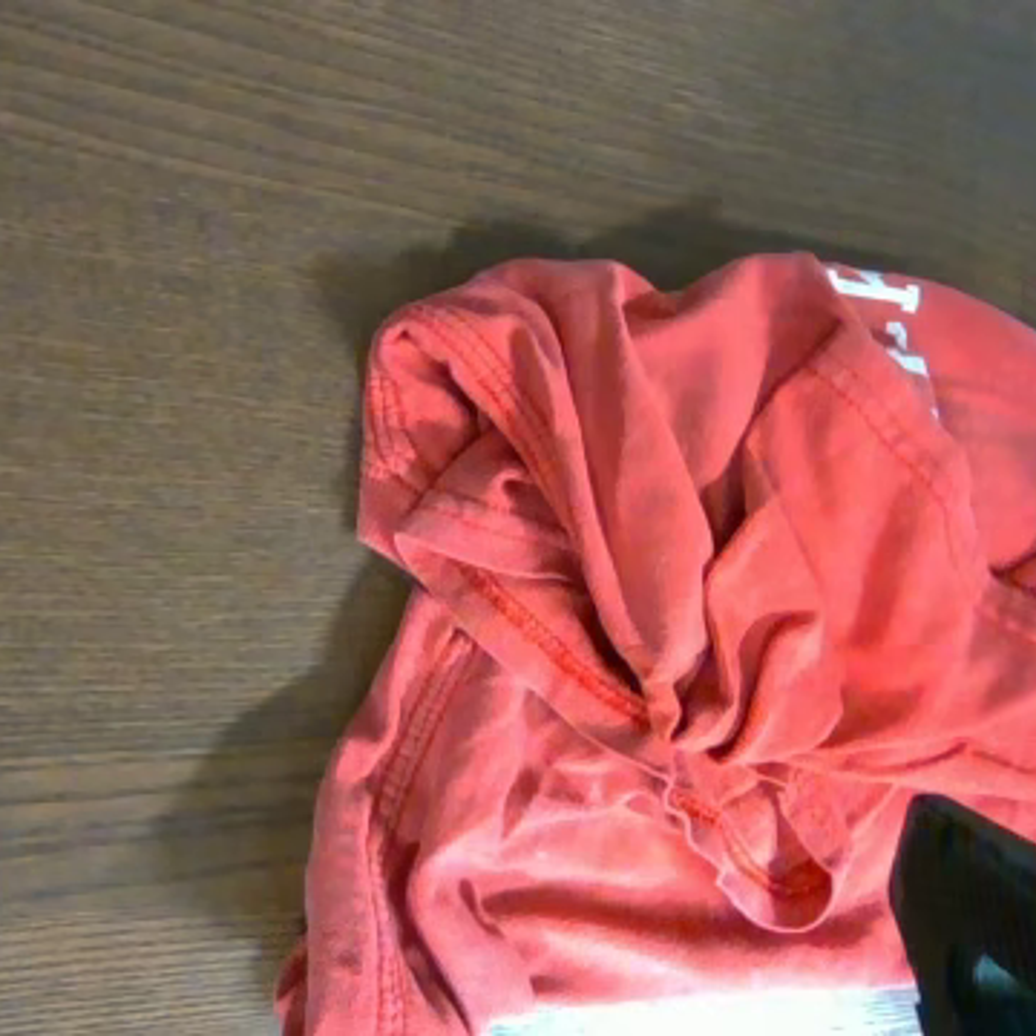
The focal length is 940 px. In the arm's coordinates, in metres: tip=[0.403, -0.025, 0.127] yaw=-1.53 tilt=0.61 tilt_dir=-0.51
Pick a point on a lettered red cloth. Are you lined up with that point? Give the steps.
Lettered red cloth: pixel (844, 559)
Spot straight below the gripper: (243, 686)
Error right in the image: about 0.143 m
Error up in the image: about 0.032 m
Image right, in the arm's axes = (cos(yaw), sin(yaw)) = (cos(-1.53), sin(-1.53)) = (0.041, -0.999)
Image up, in the arm's axes = (-sin(yaw), cos(yaw)) = (0.999, 0.041)
Move = error right * image right + error up * image up = 0.143 * (0.041, -0.999) + 0.032 * (0.999, 0.041) = (0.038, -0.142) m
Goal = tip + move = (0.403, -0.025) + (0.038, -0.142) = (0.441, -0.167) m
Distance to move = sqrt(0.038^2 + (-0.142)^2) = 0.147 m
Lined up (within 0.02 m)? 0.147 >= 0.02, so no
